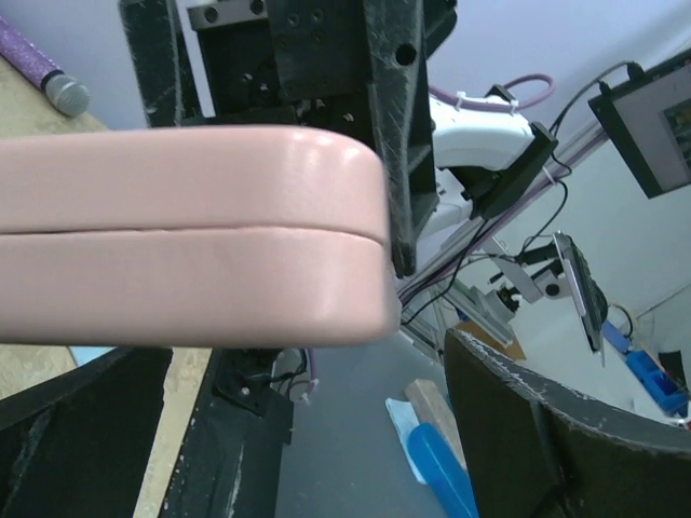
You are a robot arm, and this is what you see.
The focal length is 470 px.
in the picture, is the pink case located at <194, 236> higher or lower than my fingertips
higher
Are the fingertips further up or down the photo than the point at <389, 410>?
up
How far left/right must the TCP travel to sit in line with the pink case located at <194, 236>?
left: 1.0 cm
